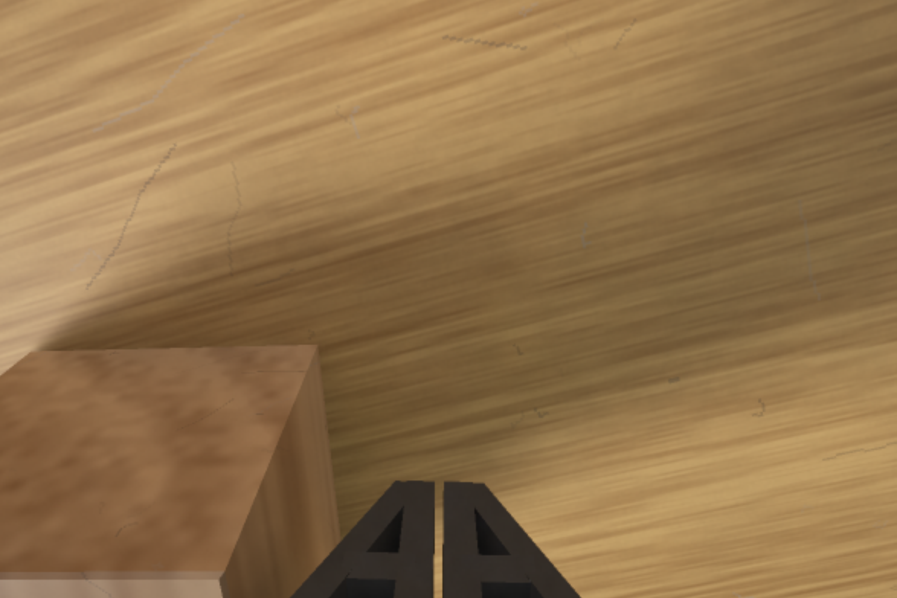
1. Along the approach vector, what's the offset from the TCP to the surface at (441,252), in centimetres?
Roughly 1.9 centimetres.
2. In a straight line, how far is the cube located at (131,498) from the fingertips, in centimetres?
Approximately 3.6 centimetres.
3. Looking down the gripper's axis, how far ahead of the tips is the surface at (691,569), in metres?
That'd be 0.020 metres.
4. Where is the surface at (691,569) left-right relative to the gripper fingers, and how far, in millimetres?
I'd say 41 millimetres to the right.
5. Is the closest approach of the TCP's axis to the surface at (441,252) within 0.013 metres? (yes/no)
no
